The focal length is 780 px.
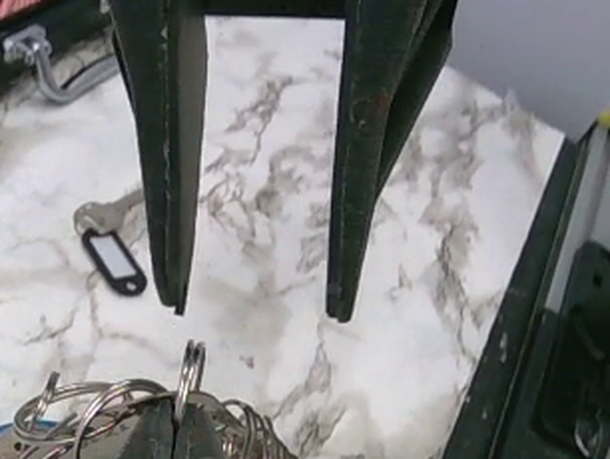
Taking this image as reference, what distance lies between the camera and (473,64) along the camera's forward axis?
763 mm

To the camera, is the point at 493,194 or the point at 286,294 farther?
the point at 493,194

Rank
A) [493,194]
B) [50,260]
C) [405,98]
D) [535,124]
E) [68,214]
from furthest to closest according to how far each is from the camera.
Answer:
[535,124] > [493,194] > [68,214] > [50,260] > [405,98]

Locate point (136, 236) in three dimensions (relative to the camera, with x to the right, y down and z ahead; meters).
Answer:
(-0.092, 0.004, 0.420)

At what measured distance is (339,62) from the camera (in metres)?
0.647

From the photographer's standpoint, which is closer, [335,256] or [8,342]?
[335,256]

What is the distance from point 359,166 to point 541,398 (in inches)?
13.51

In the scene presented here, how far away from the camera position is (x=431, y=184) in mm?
571

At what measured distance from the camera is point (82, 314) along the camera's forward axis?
1.207ft

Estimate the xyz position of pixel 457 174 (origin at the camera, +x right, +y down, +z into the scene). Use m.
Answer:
(0.109, -0.038, 0.595)

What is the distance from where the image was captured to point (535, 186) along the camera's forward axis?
62.7 centimetres

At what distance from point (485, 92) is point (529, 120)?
44 mm

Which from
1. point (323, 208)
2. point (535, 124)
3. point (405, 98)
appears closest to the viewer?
point (405, 98)

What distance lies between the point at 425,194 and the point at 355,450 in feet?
0.761

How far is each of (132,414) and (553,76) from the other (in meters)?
0.676

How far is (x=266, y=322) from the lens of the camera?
0.412 m

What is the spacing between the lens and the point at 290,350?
1.329 feet

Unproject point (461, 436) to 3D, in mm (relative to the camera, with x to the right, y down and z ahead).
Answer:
(82, 109, 414)

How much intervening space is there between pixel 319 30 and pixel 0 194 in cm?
35.0

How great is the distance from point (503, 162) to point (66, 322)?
39.0 centimetres

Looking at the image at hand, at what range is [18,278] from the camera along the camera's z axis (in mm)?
368

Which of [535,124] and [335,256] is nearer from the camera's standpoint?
[335,256]

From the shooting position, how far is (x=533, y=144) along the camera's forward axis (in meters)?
0.673
